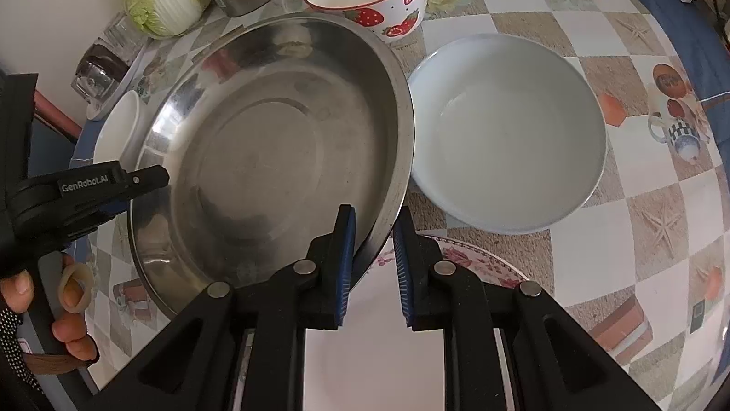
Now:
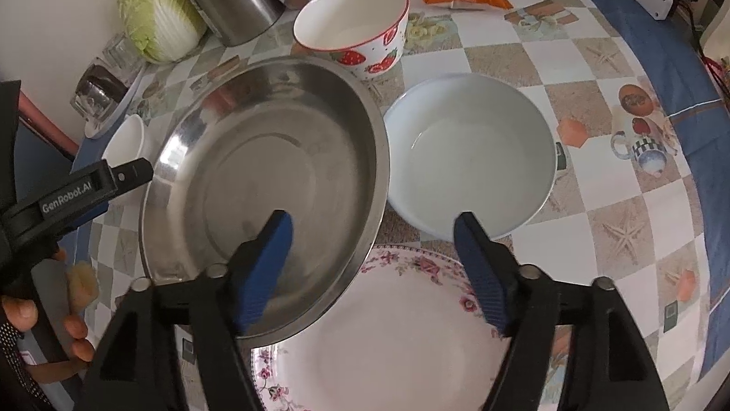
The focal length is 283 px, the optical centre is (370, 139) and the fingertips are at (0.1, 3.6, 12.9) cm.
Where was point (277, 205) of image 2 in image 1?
[279, 178]
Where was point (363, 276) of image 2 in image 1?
[380, 269]
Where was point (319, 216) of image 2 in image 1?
[327, 191]
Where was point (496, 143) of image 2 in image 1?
[535, 115]
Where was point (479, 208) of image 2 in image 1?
[520, 189]
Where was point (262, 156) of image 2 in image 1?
[264, 123]
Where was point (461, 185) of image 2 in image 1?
[499, 161]
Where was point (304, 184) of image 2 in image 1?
[310, 154]
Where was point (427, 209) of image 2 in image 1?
[457, 189]
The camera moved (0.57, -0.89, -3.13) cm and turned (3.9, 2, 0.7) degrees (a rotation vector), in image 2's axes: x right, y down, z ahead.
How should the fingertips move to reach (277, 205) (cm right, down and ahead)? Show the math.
Same point in image 1: (279, 178)
Lens distortion: too large to triangulate
Depth ≈ 20.3 cm
Right of the camera ≈ -7.1 cm
Down from the camera ≈ 5.0 cm
Offset = (right, down, depth) - fingertips = (-7.1, 5.0, 20.3) - (0.1, 3.6, 12.9) = (-7.2, 1.4, 7.4) cm
Would the fingertips close on that exact spot? no
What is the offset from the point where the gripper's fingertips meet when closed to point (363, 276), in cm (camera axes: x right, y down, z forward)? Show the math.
Same point in image 1: (380, 269)
Lens distortion: too large to triangulate
Depth ≈ 17.9 cm
Right of the camera ≈ -0.5 cm
Down from the camera ≈ 9.5 cm
Offset = (right, down, depth) - fingertips = (-0.5, 9.5, 17.9) - (0.1, 3.6, 12.9) = (-0.6, 5.9, 5.0) cm
Would the fingertips close on that exact spot? no
